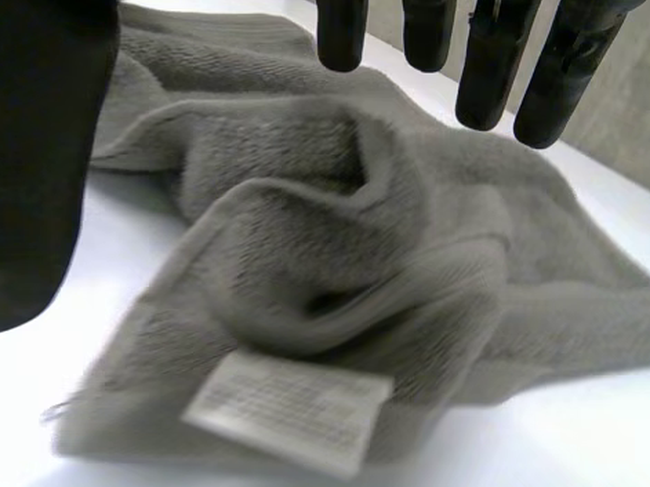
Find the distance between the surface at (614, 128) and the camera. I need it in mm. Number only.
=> 675
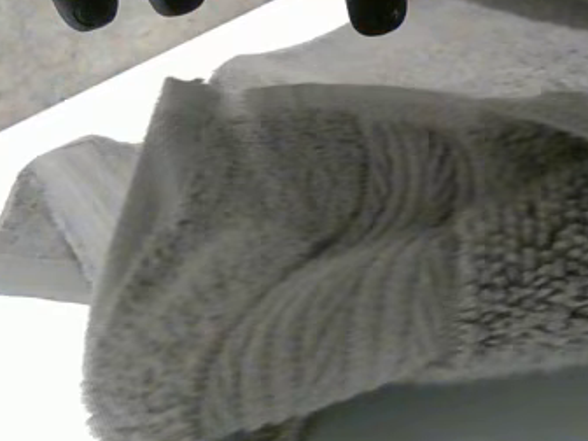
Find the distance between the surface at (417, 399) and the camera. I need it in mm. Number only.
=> 168
